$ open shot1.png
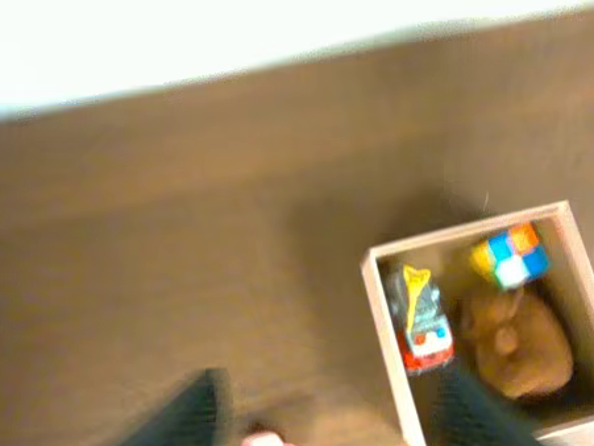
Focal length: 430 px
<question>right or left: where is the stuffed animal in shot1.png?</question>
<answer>right</answer>
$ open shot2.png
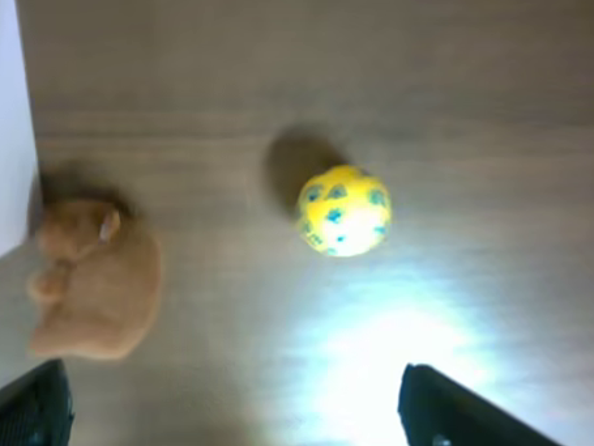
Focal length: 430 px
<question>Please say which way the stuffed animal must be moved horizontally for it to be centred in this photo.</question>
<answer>right</answer>
